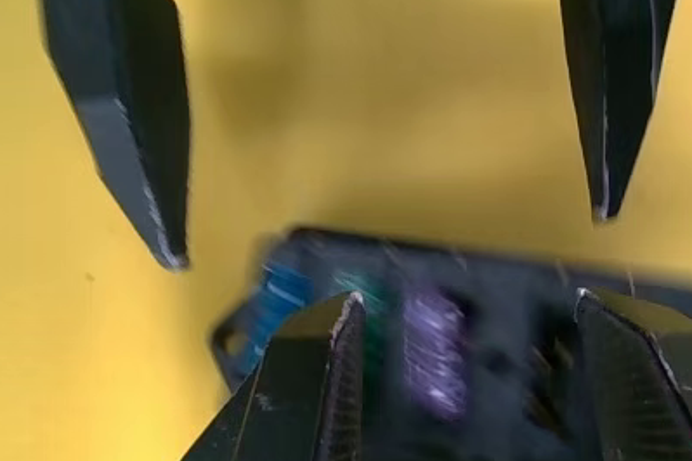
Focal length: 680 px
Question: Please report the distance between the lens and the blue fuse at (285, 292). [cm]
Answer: 12.4 cm

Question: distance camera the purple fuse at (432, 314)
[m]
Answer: 0.120 m

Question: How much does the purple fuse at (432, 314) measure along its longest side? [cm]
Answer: 2.2 cm

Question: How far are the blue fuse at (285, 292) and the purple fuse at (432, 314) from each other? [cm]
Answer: 2.7 cm

